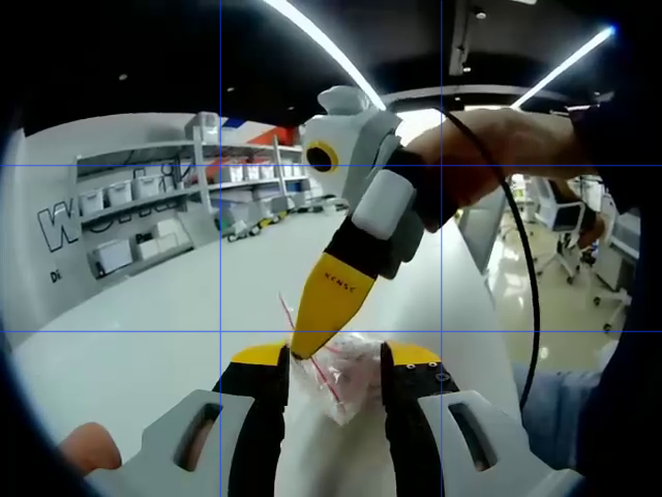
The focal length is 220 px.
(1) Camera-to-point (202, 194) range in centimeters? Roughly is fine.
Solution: 201cm.
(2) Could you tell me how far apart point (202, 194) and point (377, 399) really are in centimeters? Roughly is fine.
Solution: 250cm.
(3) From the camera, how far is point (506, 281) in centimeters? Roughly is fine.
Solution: 167cm.
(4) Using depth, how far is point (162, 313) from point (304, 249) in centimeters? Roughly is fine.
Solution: 40cm.
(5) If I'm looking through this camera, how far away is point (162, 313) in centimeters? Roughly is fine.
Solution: 32cm.
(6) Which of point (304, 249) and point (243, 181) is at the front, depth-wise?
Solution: Point (304, 249).
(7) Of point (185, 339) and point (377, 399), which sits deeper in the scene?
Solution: Point (185, 339).
